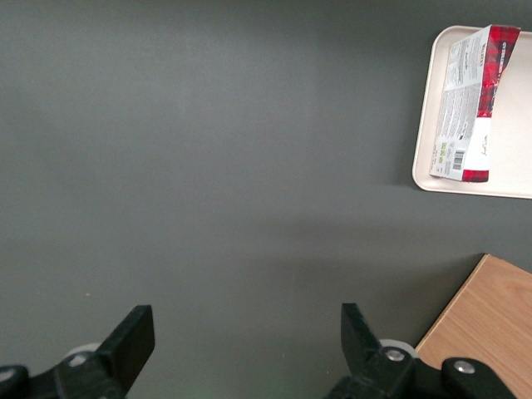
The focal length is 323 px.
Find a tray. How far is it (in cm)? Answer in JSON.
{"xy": [425, 171], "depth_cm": 55.7}
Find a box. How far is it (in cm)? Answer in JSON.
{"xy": [470, 104], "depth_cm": 46.2}
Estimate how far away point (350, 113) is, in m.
0.540
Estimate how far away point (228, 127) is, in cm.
54.2
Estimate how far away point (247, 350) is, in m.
0.630
